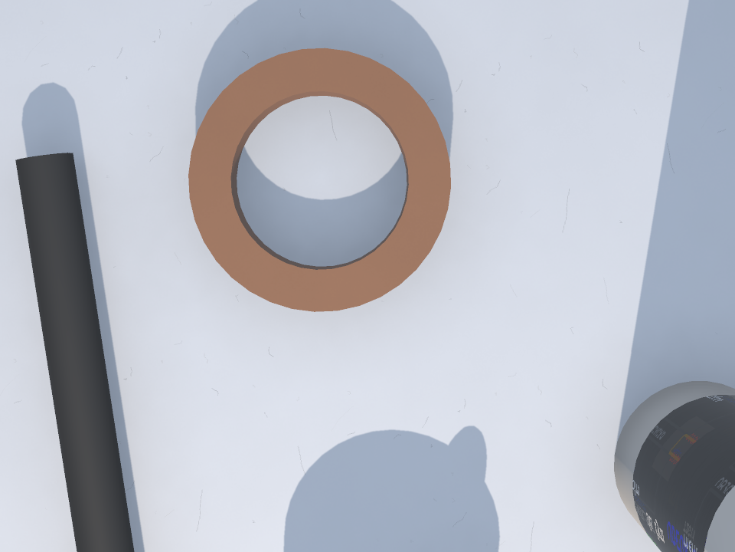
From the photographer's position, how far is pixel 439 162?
0.531 m

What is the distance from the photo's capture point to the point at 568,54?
0.552 metres

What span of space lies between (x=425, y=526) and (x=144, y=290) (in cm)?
16.6

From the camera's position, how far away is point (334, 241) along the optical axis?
557 millimetres

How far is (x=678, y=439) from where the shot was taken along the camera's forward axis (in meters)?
0.487

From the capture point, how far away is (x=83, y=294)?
1.763 ft

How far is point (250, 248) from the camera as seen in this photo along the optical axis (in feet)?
1.749

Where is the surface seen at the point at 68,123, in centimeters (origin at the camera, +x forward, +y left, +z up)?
(55.4, 13.3, 6.8)

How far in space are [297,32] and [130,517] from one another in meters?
0.231

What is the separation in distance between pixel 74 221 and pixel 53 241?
13mm

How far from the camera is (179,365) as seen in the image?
0.561m

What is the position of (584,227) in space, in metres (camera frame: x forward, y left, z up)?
(0.557, -0.097, 0.022)

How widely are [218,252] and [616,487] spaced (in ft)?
0.684

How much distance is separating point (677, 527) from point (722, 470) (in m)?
0.032

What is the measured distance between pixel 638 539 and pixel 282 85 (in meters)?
0.259

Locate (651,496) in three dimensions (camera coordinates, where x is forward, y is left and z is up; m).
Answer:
(0.489, -0.112, -0.086)

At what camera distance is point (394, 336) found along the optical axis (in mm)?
560

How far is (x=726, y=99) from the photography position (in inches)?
21.78
